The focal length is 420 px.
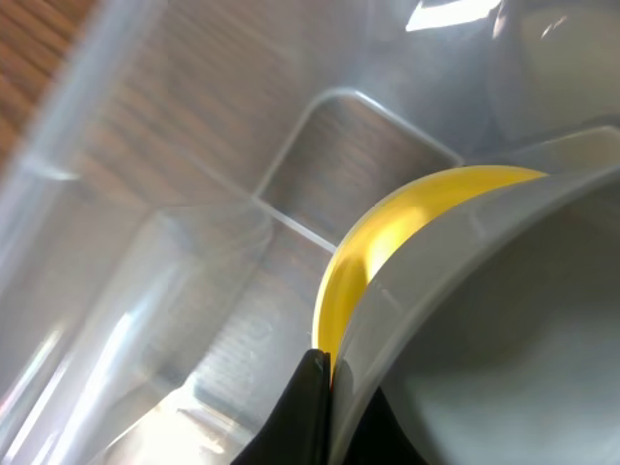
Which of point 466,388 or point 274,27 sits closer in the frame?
point 466,388

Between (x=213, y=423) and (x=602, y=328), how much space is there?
7.06 inches

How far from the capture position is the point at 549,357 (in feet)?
0.407

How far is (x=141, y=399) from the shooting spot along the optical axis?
21.7cm

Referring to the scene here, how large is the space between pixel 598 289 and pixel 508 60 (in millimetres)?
126

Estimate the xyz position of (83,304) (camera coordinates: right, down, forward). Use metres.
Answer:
(-0.114, 0.036, 0.216)

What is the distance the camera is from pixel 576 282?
119 millimetres

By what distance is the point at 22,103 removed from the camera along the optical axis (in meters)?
0.211

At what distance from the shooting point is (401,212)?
145 millimetres

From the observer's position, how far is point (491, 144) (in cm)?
19.9

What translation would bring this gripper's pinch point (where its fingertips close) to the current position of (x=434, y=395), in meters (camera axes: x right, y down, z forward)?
(0.033, 0.014, 0.029)

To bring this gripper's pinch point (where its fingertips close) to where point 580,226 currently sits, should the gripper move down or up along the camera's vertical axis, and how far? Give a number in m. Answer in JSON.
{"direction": "up", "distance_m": 0.036}

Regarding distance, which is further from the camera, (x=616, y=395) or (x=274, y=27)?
(x=274, y=27)

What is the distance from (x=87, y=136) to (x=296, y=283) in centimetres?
12.6

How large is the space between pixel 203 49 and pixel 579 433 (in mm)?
220

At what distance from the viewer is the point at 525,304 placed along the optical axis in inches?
4.71

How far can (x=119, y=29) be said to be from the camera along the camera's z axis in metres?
0.207

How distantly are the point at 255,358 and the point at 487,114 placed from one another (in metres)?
0.166

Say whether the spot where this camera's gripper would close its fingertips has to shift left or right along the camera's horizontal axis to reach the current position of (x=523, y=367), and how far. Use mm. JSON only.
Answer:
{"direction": "right", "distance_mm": 61}

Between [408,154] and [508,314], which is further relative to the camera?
[408,154]

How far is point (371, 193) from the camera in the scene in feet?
0.666

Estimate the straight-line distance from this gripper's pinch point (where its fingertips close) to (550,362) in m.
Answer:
0.076

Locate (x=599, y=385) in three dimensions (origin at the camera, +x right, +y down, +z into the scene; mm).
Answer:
(92, 48, 127)

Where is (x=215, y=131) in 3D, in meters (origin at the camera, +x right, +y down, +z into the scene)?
(-0.046, -0.050, 0.207)

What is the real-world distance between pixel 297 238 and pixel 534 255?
4.51 inches
